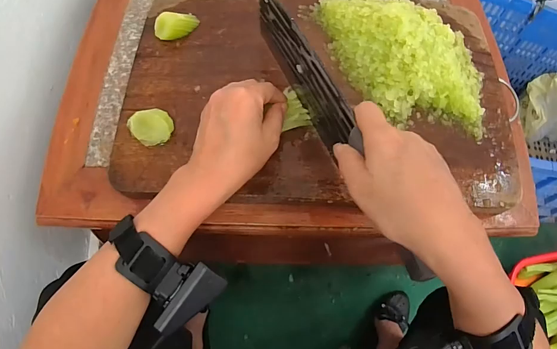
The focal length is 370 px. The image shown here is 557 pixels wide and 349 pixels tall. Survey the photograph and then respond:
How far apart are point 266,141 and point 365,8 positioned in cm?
20.9

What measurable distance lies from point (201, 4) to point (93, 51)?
0.16 meters

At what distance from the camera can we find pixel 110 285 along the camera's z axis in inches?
9.13

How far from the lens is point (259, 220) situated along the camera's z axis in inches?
14.15

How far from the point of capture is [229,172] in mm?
274

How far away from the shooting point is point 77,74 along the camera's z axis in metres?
0.42

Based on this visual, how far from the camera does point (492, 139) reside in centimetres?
36.4

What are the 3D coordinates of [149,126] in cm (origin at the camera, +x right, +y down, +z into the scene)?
(-12.7, -4.9, 34.6)

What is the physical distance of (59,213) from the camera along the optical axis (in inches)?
13.95

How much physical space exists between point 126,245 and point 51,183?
0.20 m

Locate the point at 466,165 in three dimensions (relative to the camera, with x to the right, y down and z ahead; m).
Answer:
(0.199, -0.012, 0.351)

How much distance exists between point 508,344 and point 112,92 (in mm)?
466

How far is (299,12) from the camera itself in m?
0.41

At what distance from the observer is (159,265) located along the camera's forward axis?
0.25 m

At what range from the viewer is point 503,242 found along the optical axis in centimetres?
77.0

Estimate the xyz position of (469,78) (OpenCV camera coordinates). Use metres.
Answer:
(0.224, -0.115, 0.377)
